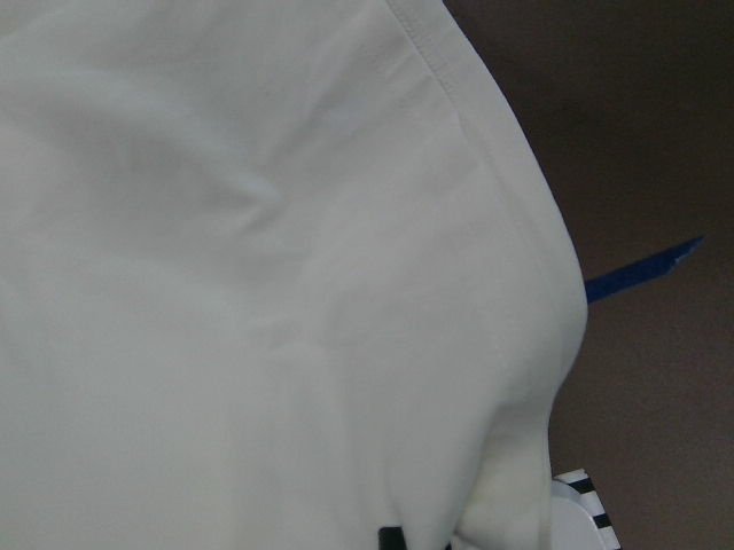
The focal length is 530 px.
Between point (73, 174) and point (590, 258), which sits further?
point (73, 174)

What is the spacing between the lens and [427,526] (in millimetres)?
153

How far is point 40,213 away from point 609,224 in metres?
0.283

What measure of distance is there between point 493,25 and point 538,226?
0.329ft

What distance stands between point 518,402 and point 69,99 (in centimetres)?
25.8

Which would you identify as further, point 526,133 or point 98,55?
point 98,55

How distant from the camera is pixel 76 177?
0.274 m

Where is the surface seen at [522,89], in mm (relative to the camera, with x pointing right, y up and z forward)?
(69, 82, 237)

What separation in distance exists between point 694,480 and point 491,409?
5.61 inches

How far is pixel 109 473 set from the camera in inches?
9.73

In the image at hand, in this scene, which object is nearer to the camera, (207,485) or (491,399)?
(491,399)

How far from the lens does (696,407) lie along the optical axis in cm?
23.7

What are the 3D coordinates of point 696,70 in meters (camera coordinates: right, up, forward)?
(0.138, 0.086, 0.223)

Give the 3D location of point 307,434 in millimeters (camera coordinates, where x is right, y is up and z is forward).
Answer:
(-26, -70, 229)

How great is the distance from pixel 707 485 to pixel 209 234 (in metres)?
0.260

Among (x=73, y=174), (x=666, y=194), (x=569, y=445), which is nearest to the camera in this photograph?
(x=666, y=194)

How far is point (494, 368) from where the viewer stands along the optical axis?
179mm

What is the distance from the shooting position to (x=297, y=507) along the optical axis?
0.735ft

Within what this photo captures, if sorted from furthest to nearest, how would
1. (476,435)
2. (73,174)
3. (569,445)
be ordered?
1. (73,174)
2. (569,445)
3. (476,435)

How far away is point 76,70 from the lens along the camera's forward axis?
269mm

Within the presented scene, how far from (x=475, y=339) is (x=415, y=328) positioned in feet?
0.092

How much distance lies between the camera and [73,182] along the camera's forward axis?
0.902ft

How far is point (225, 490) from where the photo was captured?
240 mm
